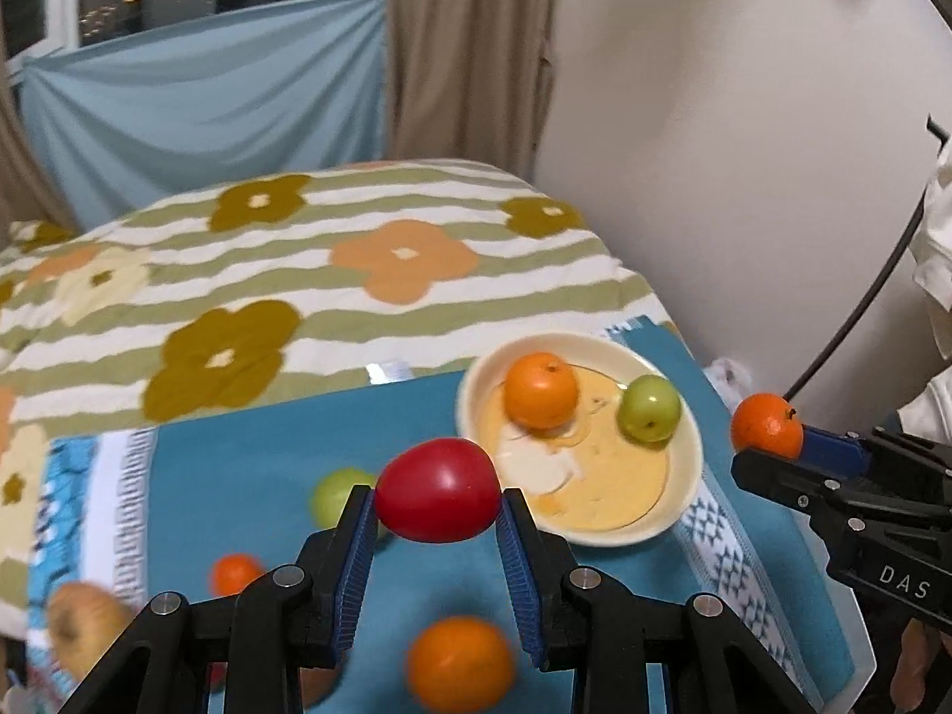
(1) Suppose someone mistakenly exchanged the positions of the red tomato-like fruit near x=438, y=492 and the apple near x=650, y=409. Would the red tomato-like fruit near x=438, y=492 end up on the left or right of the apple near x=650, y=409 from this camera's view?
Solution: Right
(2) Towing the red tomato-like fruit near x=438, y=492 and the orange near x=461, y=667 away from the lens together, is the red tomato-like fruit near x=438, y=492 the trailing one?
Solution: Yes
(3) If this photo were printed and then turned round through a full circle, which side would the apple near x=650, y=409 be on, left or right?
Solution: Right
